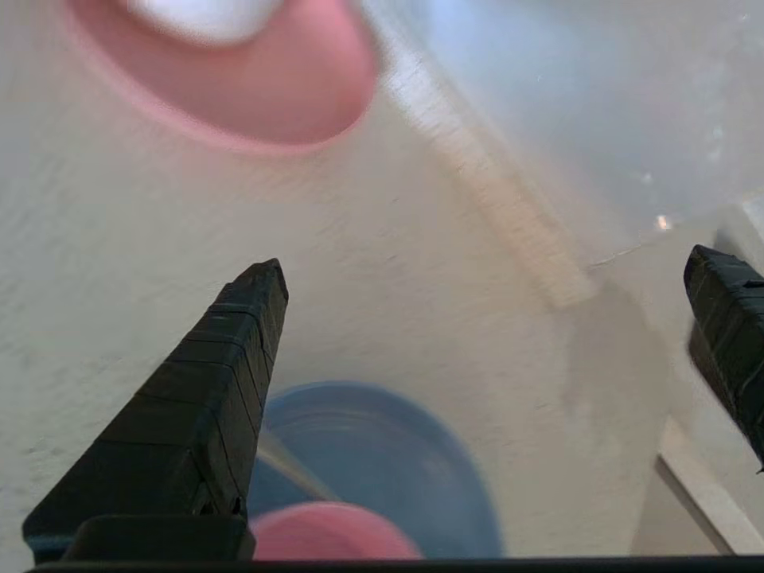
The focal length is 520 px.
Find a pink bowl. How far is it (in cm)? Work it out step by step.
Pixel: (265, 96)
Opposite edges: (105, 77), (376, 77)
Size in pixels = 376 - 105 = 271 px
True size ≈ 16.6 cm
Depth = focal length * true size / size in pixels = 520 * 16.6 / 271 = 31.9 cm
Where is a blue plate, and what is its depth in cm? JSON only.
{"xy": [364, 438], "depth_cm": 27.8}
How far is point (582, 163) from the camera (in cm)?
37.2
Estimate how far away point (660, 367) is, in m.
0.509
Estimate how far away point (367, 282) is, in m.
0.327
